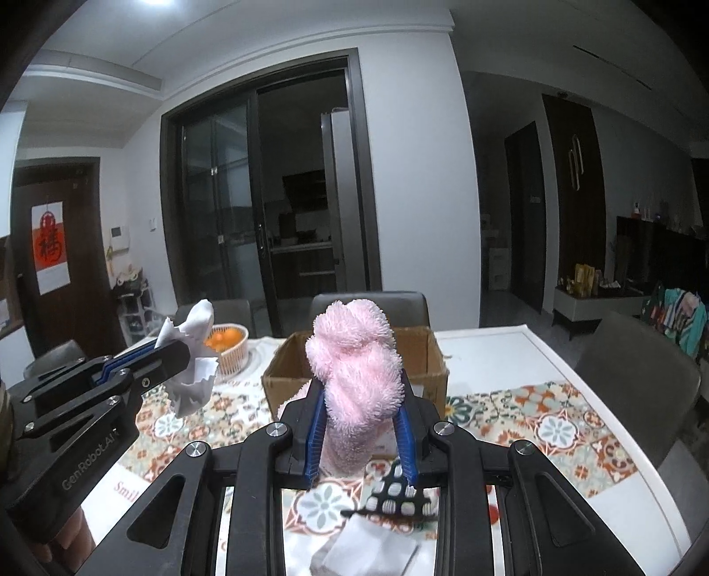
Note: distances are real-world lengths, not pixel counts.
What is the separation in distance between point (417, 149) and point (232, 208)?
124.0 cm

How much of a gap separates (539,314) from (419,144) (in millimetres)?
2233

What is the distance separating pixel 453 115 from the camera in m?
1.195

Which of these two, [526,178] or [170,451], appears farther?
[526,178]

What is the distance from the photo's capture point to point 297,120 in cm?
269.1

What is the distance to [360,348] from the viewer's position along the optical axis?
100 millimetres

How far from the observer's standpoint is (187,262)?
1805mm

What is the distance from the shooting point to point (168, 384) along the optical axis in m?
0.130

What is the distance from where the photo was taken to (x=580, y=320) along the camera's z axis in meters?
1.766

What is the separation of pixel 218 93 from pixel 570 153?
2910 millimetres

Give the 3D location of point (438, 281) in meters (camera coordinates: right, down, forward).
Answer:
(0.455, -0.138, 1.509)

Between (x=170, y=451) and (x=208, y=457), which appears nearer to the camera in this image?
(x=208, y=457)

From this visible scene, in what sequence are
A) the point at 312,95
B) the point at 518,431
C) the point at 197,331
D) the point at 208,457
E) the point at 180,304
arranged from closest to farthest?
the point at 208,457
the point at 197,331
the point at 518,431
the point at 180,304
the point at 312,95

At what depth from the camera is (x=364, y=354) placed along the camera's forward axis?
0.097 meters

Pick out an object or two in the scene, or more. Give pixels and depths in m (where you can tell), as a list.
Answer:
- folded white cloth (372, 553)
- fluffy pink towel (354, 354): 0.099 m
- box (283, 377)

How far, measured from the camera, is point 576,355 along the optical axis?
1.628m

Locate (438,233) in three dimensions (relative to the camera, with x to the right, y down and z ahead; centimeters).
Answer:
(44.0, -39.6, 142.5)

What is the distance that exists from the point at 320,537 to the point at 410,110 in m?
1.711
